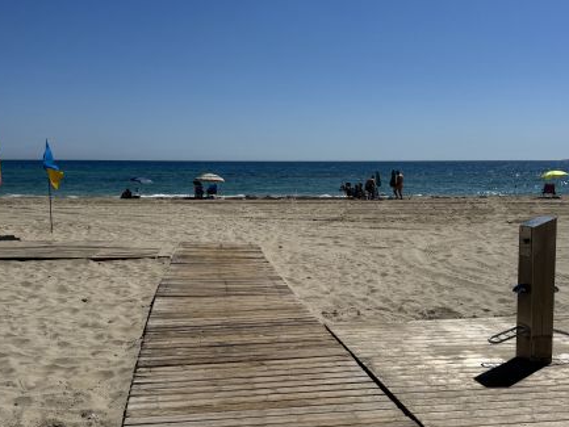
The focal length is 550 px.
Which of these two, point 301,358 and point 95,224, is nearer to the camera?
point 301,358

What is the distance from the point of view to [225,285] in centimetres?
687

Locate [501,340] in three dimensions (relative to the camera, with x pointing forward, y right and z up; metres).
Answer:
(4.64, 1.81, -1.07)

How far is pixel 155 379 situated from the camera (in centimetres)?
373

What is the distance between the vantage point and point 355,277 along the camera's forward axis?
803 centimetres

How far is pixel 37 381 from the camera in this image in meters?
4.03

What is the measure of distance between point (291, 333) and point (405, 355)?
1.07 metres

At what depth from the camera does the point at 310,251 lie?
10.6 m

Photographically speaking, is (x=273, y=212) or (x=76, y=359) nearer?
(x=76, y=359)

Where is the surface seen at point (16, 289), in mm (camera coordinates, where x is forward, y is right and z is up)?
(6901, -3365, -959)

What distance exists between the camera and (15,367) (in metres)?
4.28

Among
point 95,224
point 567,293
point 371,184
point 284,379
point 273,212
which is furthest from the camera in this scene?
point 371,184

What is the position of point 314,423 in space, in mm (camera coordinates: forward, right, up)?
(3063, 167, -1168)

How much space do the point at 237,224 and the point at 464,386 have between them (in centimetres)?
1248

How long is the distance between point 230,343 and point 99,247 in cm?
610

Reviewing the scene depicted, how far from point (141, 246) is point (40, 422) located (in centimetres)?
712

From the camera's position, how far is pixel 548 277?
4118 mm

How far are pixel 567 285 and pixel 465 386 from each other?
4.66 m

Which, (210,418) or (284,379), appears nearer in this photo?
(210,418)

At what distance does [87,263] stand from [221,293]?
3.24 m

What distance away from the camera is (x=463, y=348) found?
4474mm

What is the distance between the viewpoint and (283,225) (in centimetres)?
1569

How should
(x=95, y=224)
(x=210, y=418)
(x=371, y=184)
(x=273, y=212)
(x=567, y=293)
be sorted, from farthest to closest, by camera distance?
(x=371, y=184)
(x=273, y=212)
(x=95, y=224)
(x=567, y=293)
(x=210, y=418)
